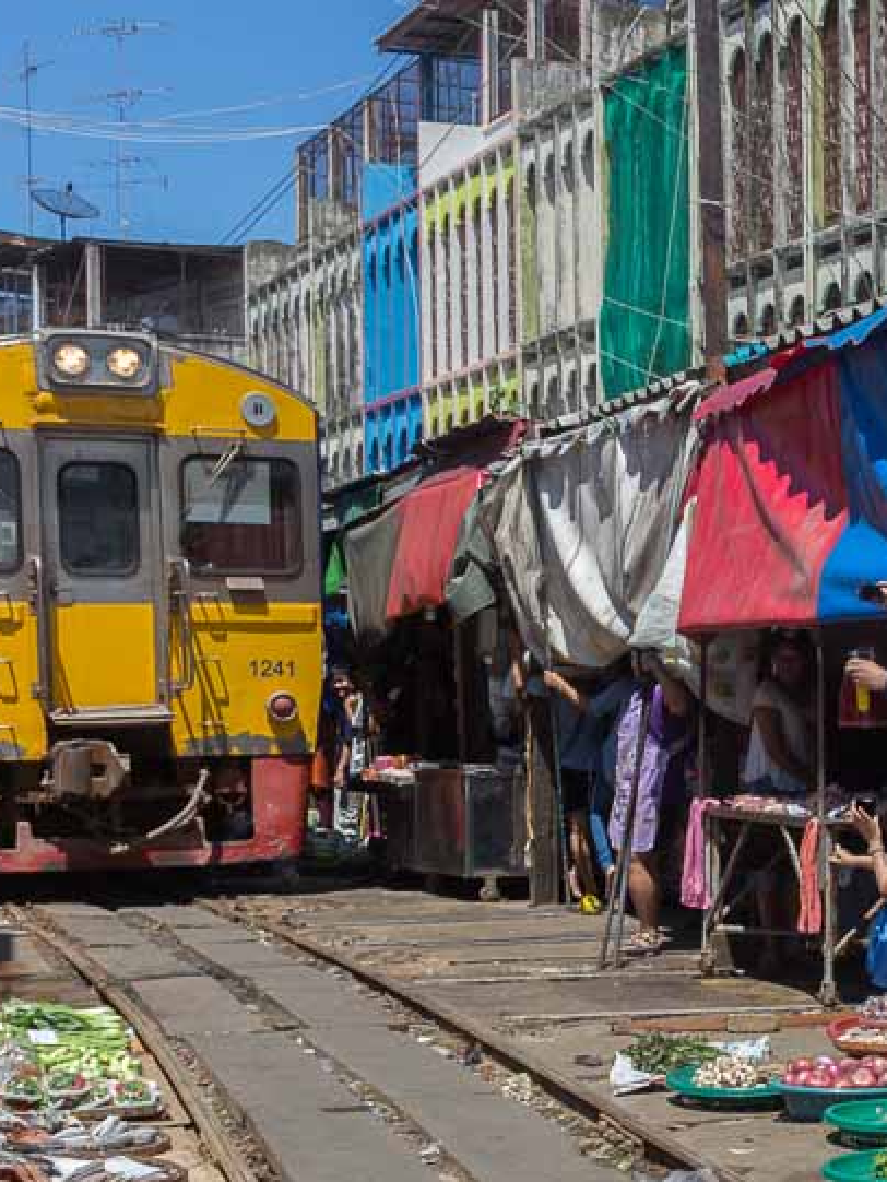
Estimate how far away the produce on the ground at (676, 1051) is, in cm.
796.9
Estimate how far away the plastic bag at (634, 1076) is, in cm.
777.0
